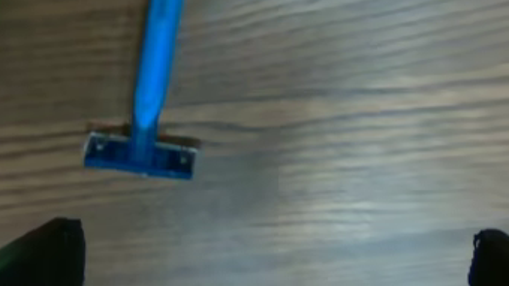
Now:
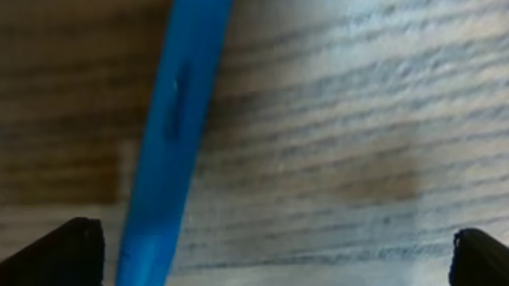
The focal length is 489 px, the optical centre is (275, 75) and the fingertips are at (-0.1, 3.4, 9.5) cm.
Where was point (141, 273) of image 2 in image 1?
[148, 95]
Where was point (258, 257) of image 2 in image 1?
[216, 97]
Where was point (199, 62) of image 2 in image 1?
out of view
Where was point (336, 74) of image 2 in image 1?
out of view
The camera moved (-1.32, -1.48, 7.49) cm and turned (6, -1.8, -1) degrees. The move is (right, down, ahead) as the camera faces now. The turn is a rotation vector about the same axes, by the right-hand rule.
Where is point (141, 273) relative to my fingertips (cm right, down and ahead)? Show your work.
Same point in image 1: (148, 95)
Lens distortion: small
With the camera's turn undone = (148, 95) rotated by (-6, 1.8, 1) degrees = (162, 144)
Disparity in y = 144 - 273 = -129 px
Pixels from centre = 144 - 75 = 69 px
Depth = (focal length · move down - pixels from centre · move ahead) / disparity = (489 · (-1.48) - 69 · 7.49) / (-129) = (-723.72 - 516.81) / (-129) = -1240.53 / (-129) = 9.6 cm
Right of the camera = (x - centre x) · depth / focal length = (141 - 275) · 9.6 / 489 = -2.6 cm
Down from the camera = (y - centre y) · depth / focal length = (273 - 75) · 9.6 / 489 = 3.9 cm
Offset = (right, down, depth) - fingertips = (-2.6, 3.9, 9.6) - (-0.1, 3.4, 9.5) = (-2.5, 0.5, 0.1) cm
Would the fingertips close on that exact spot? maybe
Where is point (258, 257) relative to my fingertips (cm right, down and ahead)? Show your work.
Same point in image 1: (216, 97)
Lens distortion: small
With the camera's turn undone = (216, 97) rotated by (-6, 1.8, 1) degrees = (230, 148)
Disparity in y = 148 - 257 = -109 px
Pixels from centre = 148 - 75 = 73 px
Depth = (focal length · move down - pixels from centre · move ahead) / disparity = (489 · (-1.48) - 73 · 7.49) / (-109) = (-723.72 - 546.77) / (-109) = -1270.49 / (-109) = 11.7 cm
Right of the camera = (x - centre x) · depth / focal length = (258 - 275) · 11.7 / 489 = -0.4 cm
Down from the camera = (y - centre y) · depth / focal length = (257 - 75) · 11.7 / 489 = 4.4 cm
Offset = (right, down, depth) - fingertips = (-0.4, 4.4, 11.7) - (-0.1, 3.4, 9.5) = (-0.3, 1.0, 2.2) cm
Would the fingertips close on that exact spot? no
